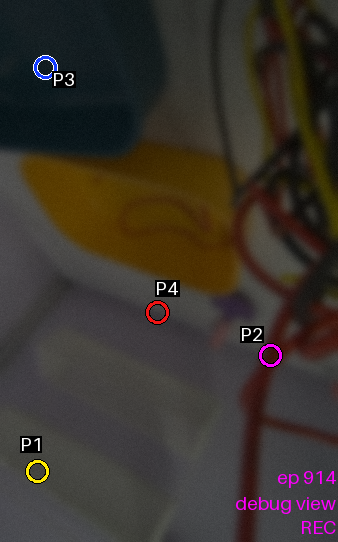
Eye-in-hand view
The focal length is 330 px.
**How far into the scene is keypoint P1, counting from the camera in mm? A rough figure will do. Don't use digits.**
Four hundred eighty-two millimetres.

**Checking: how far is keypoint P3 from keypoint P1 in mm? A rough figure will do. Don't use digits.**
Five hundred twenty-six millimetres.

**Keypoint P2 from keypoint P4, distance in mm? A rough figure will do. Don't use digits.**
Seven hundred seven millimetres.

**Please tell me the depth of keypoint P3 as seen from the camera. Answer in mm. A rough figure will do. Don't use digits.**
Three hundred twenty millimetres.

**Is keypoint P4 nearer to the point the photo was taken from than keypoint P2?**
Nope.

